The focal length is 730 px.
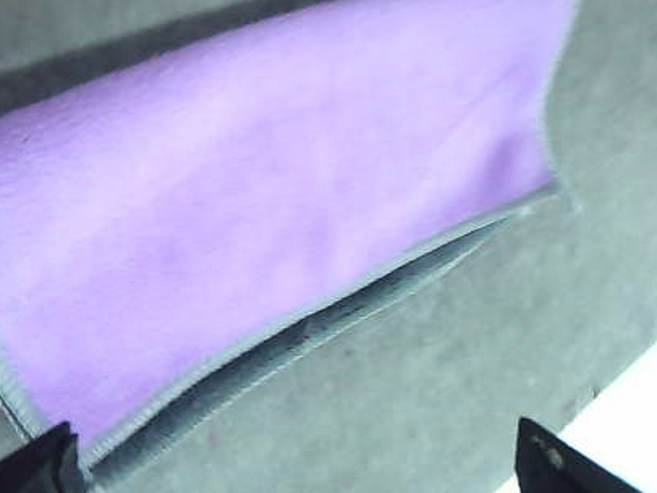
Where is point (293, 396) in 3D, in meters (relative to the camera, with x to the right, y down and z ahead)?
(-0.014, 0.061, 0.293)

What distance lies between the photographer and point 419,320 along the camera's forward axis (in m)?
0.34

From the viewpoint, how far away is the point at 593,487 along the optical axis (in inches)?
4.01

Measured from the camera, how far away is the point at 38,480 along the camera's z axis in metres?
0.10

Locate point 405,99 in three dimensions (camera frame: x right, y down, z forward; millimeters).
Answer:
(28, -54, 274)

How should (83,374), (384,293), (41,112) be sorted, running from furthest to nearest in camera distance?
(384,293) → (83,374) → (41,112)

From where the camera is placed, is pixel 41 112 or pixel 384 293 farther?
pixel 384 293

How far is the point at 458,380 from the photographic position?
0.37 meters

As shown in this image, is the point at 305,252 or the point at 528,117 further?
the point at 528,117

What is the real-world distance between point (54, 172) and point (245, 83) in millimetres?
62

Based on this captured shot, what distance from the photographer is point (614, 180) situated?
41.2 centimetres

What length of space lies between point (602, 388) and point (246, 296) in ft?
1.00

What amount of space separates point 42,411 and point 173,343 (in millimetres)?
45

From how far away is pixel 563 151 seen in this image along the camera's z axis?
1.231 feet

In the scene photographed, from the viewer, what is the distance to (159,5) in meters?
0.22

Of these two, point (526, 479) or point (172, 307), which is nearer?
point (526, 479)

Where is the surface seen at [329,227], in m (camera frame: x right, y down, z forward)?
(0.000, -0.007, 0.267)

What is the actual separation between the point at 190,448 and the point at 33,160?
5.20 inches

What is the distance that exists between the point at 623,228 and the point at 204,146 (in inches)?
11.93

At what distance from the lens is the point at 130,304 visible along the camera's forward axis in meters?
0.21

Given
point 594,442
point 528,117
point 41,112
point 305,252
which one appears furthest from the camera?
point 594,442

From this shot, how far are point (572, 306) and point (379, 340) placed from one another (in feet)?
0.49

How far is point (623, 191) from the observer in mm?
422
